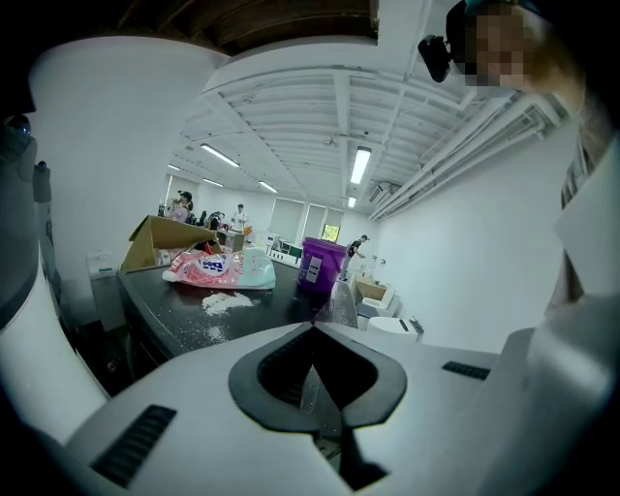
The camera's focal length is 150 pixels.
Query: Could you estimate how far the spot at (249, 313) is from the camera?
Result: 0.26 metres
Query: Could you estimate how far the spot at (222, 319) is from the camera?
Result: 0.22 metres
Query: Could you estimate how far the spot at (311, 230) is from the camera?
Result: 4.56 metres
